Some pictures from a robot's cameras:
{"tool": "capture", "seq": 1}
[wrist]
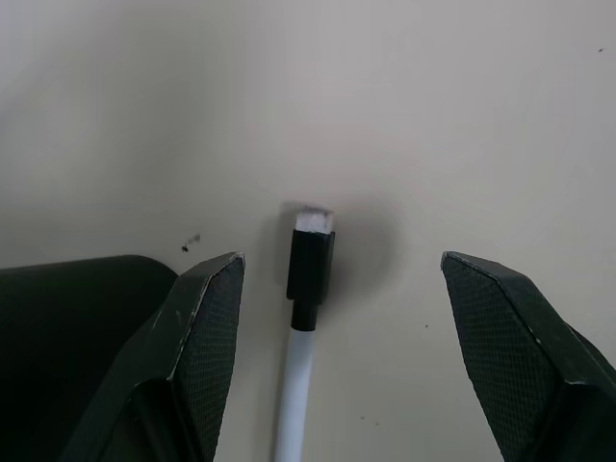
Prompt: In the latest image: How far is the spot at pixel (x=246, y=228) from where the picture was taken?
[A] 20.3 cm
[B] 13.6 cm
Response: B

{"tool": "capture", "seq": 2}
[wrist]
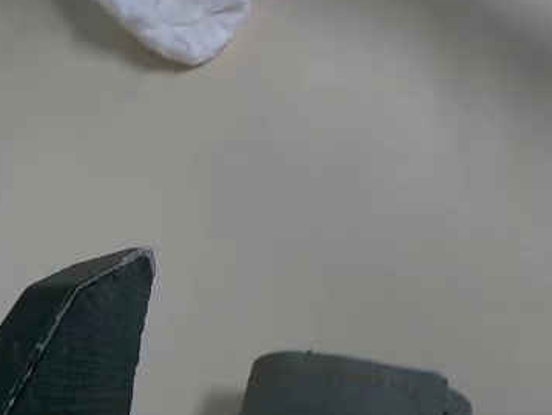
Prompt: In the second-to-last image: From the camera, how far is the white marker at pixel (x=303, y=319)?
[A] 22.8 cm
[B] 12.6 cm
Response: B

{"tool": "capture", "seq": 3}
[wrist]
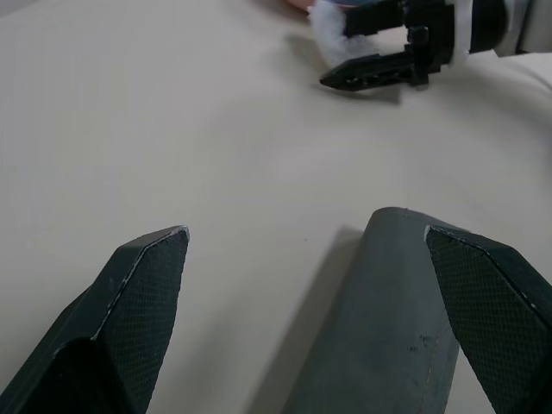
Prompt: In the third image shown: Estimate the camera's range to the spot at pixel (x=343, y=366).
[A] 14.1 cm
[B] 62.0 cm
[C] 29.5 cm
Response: A

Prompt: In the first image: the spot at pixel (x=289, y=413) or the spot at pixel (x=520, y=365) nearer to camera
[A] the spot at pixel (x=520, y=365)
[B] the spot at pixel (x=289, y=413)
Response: A

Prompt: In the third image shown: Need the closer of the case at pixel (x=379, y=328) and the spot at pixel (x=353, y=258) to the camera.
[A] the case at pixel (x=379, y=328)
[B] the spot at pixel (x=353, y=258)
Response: A

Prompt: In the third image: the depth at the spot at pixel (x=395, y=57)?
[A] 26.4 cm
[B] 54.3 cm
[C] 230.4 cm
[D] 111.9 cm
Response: A

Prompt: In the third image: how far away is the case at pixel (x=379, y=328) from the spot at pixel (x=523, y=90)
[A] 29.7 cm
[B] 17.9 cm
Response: A

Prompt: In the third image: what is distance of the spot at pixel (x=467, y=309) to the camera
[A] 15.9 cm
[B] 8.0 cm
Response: B

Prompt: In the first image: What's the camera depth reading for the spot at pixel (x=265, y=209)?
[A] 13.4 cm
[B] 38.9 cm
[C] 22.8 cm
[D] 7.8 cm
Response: A

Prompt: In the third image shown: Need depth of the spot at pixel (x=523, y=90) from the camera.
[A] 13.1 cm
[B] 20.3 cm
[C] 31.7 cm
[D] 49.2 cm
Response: C

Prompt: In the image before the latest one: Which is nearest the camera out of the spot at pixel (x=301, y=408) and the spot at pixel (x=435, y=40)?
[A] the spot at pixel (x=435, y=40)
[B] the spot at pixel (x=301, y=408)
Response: B

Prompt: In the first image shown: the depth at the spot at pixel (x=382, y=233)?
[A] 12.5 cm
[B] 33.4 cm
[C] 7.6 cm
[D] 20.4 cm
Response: A

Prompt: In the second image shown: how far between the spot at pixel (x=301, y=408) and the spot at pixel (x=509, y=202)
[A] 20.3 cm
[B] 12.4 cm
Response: B

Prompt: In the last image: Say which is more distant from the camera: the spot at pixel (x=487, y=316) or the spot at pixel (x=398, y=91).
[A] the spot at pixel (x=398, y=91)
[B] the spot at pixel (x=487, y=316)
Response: A

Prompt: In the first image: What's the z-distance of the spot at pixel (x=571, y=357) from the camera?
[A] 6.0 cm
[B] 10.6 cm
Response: A

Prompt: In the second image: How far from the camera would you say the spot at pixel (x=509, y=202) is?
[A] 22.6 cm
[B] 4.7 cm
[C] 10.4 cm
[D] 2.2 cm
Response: A

